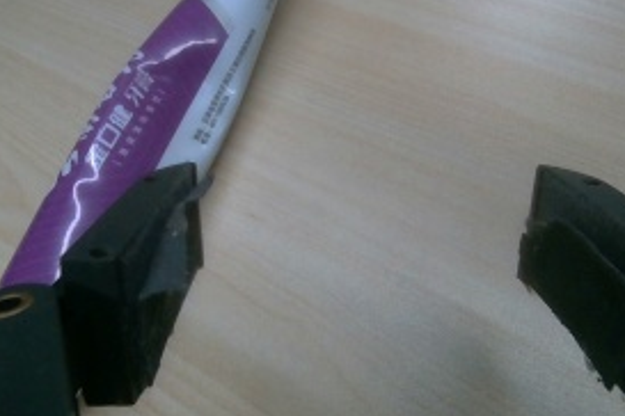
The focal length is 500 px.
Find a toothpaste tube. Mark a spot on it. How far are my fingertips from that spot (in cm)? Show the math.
Where the fingertips would meet: pixel (356, 188), depth ≈ 11.2 cm
Toothpaste tube: pixel (159, 126), depth ≈ 14.5 cm
Ahead = object depth − fingertip depth = 14.5 − 11.2 = 3.3 cm
Right of the fingertips ≈ -5.5 cm
Down from the fingertips ≈ -1.6 cm
Distance = √(ahead² + right² + down²) = √(3.3² + (-5.5)² + (-1.6)²) = 6.6 cm
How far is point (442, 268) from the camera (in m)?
0.14
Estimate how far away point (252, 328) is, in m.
0.14
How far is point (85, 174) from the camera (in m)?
0.13
